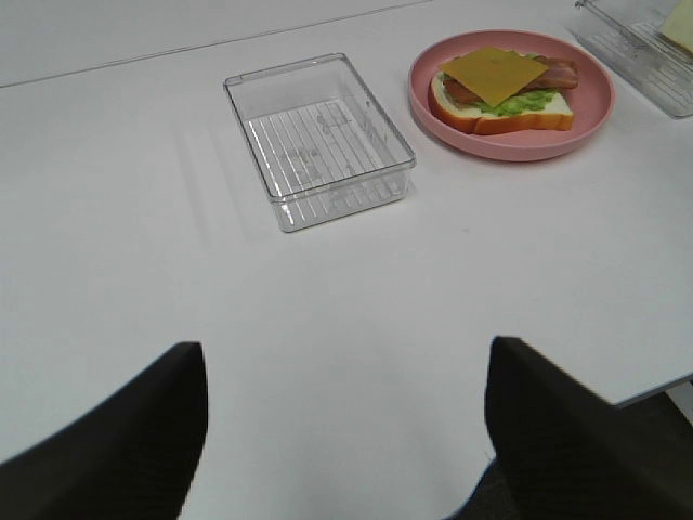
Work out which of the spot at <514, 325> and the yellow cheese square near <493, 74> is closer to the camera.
the spot at <514, 325>
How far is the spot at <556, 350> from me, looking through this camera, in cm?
approx. 39.4 centimeters
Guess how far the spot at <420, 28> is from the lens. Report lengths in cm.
approx. 69.9 centimeters
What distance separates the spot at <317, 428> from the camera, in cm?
approx. 36.0 centimeters
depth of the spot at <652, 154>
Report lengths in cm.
approx. 53.0 centimeters
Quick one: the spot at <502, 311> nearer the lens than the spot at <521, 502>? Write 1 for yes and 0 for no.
0
